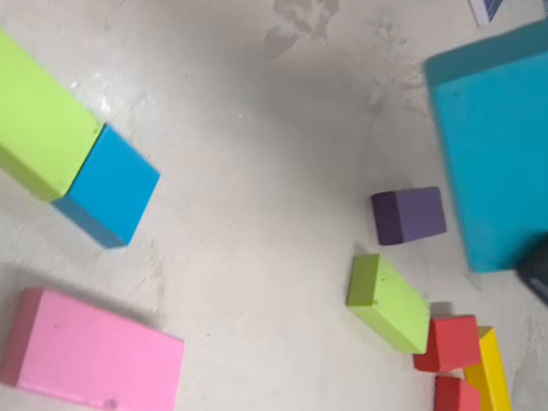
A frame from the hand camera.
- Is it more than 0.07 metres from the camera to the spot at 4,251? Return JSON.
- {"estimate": true}
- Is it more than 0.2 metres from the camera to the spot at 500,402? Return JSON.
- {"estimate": true}
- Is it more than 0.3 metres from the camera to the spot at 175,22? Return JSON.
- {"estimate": false}
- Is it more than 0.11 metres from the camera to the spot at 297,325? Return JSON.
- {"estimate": true}
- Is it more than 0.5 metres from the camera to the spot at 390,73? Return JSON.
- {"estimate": false}
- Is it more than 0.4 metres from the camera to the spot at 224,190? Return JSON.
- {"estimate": false}
